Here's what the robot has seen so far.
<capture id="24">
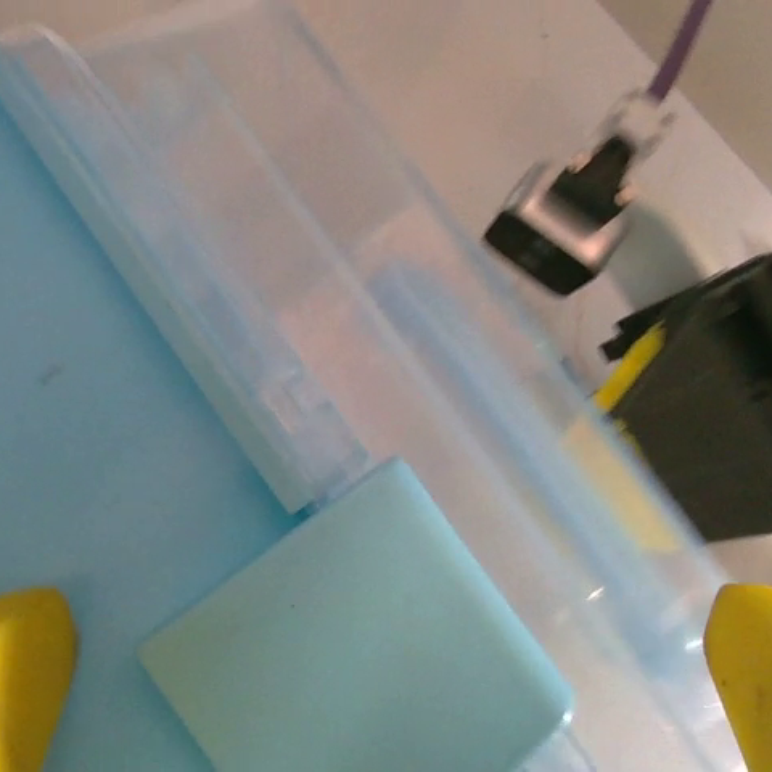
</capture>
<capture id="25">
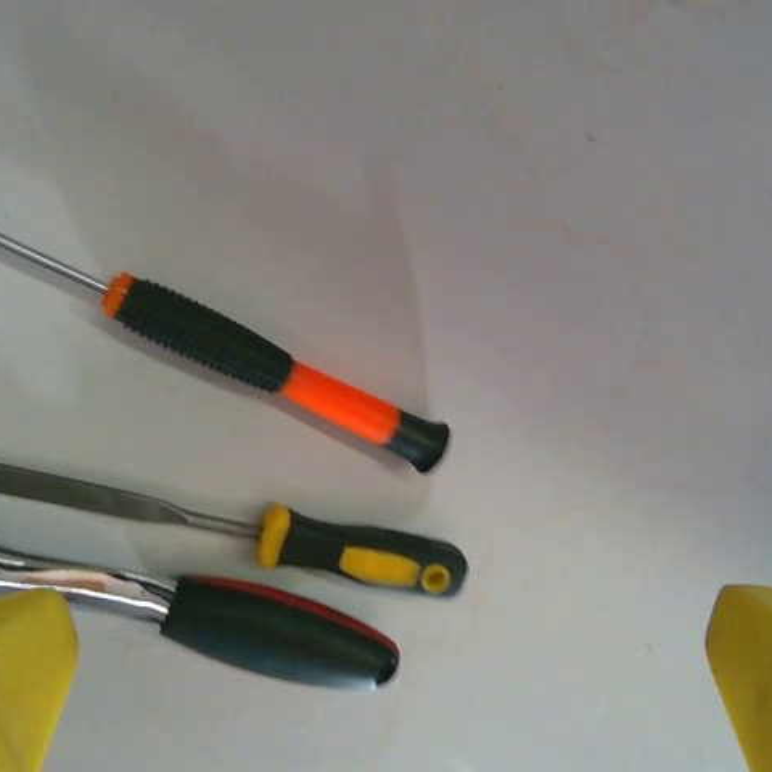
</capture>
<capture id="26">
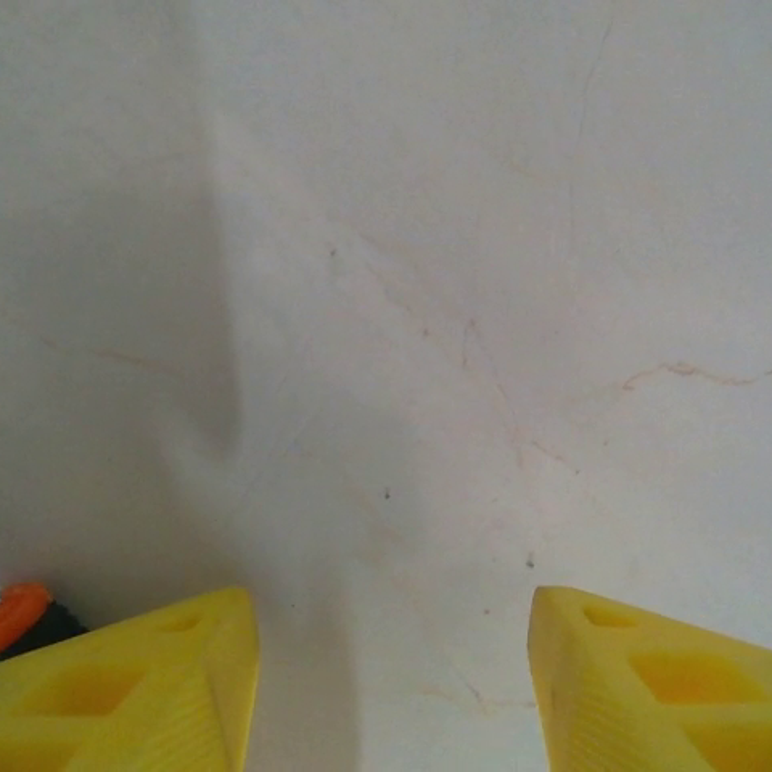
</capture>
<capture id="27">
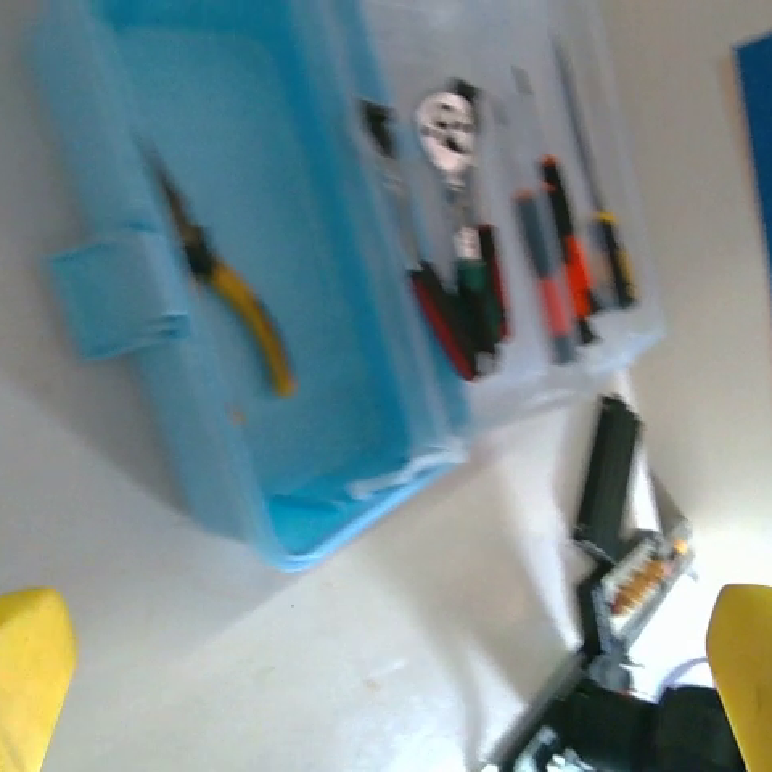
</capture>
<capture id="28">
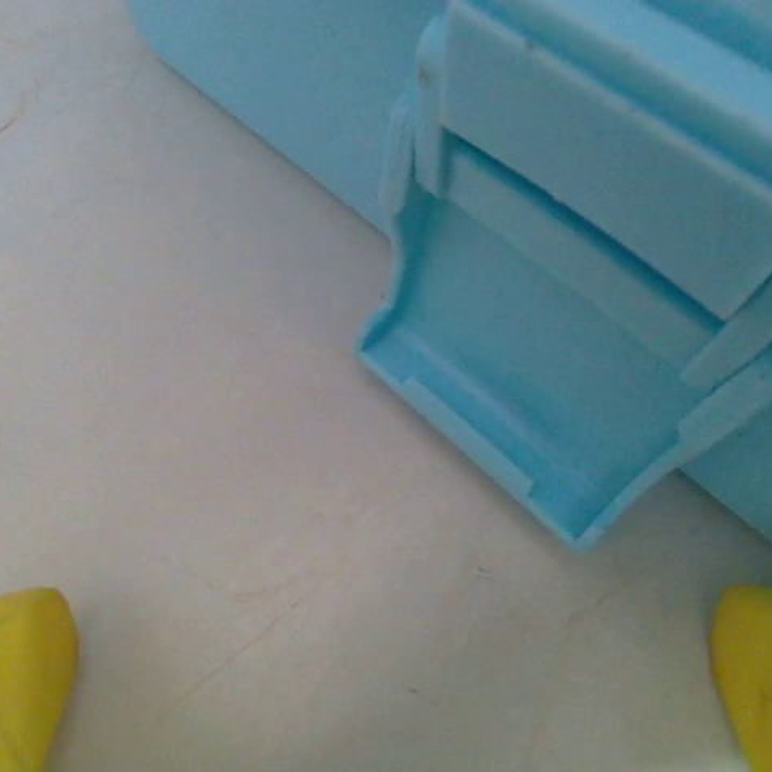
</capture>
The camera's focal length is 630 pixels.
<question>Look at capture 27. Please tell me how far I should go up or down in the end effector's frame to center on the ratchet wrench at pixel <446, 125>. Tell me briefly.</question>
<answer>Offset is 5.1 cm up.</answer>
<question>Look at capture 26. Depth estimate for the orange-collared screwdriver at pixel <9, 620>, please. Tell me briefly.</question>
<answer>Depth: 8.1 cm.</answer>
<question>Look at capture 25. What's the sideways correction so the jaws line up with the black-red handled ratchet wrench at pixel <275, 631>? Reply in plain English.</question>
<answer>Roughly 2.9 cm left for the black-red handled ratchet wrench at pixel <275, 631>.</answer>
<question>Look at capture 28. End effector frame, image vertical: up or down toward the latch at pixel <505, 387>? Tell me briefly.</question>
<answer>Move up in the image.</answer>
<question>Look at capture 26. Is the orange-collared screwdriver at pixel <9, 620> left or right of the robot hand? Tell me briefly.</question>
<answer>Left, as far as I can tell.</answer>
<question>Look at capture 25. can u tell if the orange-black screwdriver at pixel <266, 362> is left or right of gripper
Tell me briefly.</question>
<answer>Left, judging by the image.</answer>
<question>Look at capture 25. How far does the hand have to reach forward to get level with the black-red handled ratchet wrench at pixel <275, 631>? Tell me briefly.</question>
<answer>Estimated 5.3 cm.</answer>
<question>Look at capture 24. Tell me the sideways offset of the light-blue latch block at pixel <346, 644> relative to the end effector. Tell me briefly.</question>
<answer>It's 0.7 cm left.</answer>
